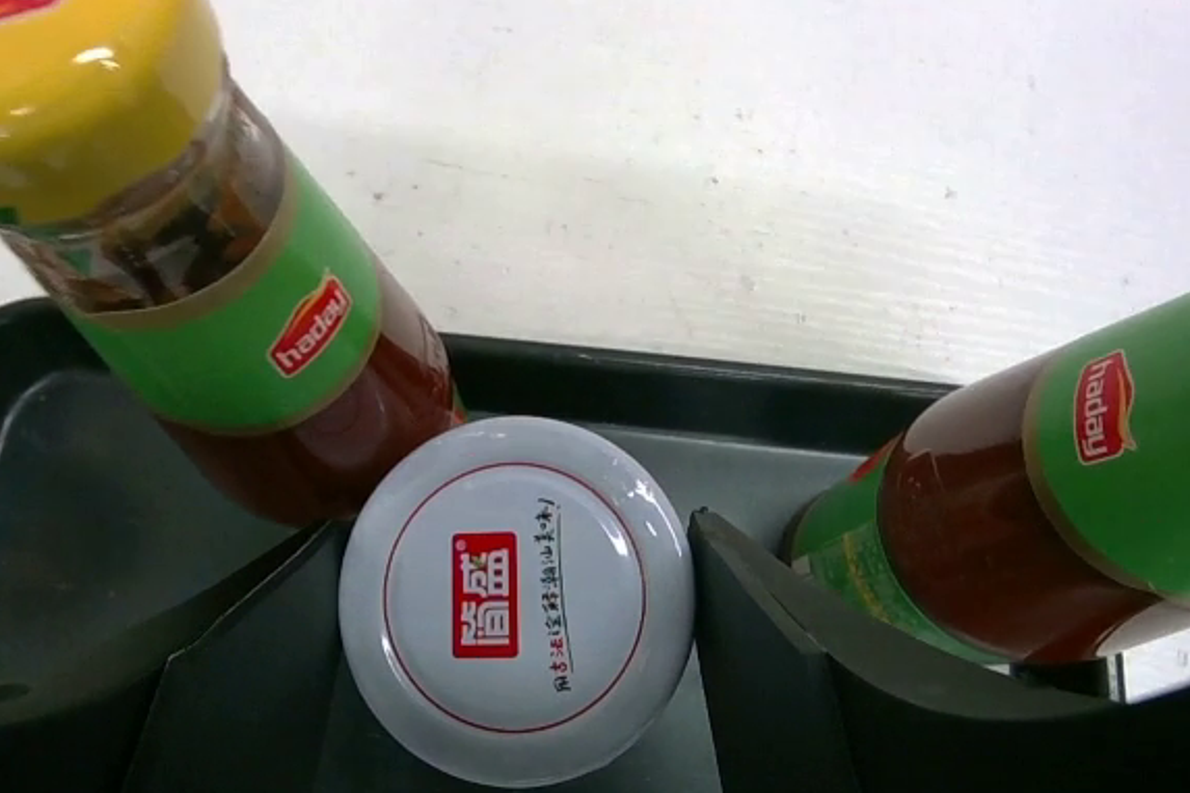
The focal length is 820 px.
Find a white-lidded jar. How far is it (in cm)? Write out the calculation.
Pixel: (516, 642)
Opposite edges: (516, 418), (516, 785)
Span in pixels = 785 - 418 = 367 px
True span: about 6.0 cm
Distance from the camera = focal length * true span / span in pixels = 820 * 6.0 / 367 = 13.4 cm
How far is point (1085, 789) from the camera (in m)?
0.045
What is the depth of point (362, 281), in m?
0.119
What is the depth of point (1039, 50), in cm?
29.2
